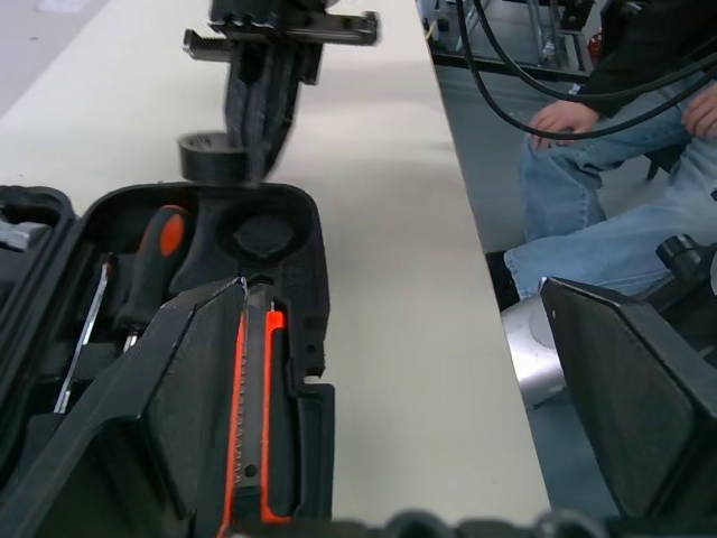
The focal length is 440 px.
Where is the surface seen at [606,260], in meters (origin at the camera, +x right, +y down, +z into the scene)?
(0.384, -0.015, 0.685)

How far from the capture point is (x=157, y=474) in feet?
0.209

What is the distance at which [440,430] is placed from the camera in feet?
0.692

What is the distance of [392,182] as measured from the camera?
334mm

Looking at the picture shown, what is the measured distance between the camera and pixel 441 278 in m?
0.273

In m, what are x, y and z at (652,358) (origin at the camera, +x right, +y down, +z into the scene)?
(0.045, 0.013, 0.067)

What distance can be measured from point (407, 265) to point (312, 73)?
125mm

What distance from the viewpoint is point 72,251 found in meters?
0.238

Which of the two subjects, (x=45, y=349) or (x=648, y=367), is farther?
(x=45, y=349)

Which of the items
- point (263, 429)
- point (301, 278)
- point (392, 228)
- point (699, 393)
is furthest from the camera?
point (392, 228)

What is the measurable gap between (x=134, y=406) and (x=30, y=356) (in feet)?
0.612

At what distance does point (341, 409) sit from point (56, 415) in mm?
123

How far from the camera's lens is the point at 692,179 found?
0.743 m

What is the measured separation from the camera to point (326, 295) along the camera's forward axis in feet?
0.747

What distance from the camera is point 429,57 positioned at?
1.565ft

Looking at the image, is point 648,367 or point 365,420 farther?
point 365,420

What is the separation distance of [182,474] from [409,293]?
20.5cm

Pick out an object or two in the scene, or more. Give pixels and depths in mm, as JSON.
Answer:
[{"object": "orange-and-black screwdriver handle", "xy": [157, 251], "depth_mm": 243}, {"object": "utility knife", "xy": [255, 415], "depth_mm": 190}]
